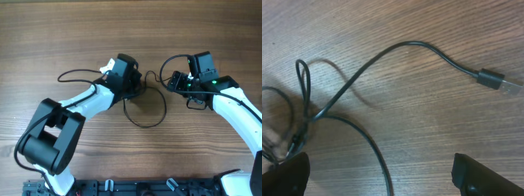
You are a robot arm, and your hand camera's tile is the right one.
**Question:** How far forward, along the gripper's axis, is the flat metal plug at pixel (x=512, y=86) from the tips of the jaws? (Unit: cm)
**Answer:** The flat metal plug at pixel (x=512, y=86): 5.6 centimeters.

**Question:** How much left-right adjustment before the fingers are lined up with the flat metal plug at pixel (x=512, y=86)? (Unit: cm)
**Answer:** It's 10.0 centimeters right.

